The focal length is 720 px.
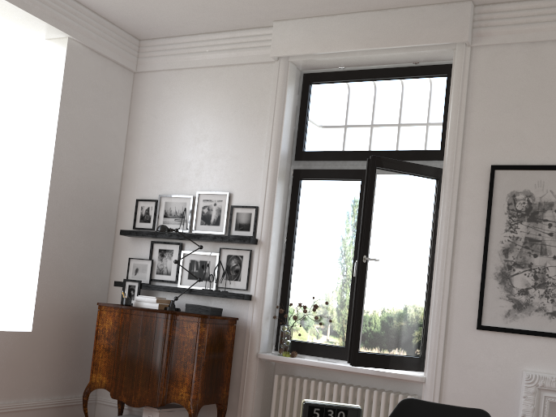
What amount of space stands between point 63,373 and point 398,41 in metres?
4.36

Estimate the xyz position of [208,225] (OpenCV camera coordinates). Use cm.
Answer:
(-67, 17, 695)

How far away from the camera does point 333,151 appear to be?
683 centimetres

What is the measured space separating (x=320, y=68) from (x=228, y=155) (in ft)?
3.95

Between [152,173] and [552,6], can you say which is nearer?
[552,6]

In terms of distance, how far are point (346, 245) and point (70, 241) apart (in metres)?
2.65

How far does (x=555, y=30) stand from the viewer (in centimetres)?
584

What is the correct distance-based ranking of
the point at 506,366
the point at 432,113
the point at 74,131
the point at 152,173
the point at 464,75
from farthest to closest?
the point at 152,173
the point at 74,131
the point at 432,113
the point at 464,75
the point at 506,366

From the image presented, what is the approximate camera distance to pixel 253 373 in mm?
6503

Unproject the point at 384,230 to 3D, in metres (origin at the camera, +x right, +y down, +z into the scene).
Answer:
(0.89, 0.19, 6.06)

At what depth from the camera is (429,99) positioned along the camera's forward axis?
653 cm

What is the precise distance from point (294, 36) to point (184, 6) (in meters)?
1.05

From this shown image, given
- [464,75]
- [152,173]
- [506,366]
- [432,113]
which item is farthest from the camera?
[152,173]

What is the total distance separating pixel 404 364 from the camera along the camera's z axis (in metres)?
5.99

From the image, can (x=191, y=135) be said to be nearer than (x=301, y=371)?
No

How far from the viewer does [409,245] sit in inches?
241

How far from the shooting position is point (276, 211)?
6.75m

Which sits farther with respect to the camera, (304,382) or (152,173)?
(152,173)

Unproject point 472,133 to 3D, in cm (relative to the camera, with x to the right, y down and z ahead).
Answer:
(159, -61, 602)

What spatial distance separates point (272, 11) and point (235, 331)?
293 centimetres

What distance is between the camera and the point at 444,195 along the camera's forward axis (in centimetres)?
601

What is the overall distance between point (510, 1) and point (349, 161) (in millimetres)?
1874

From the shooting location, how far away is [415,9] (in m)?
6.27
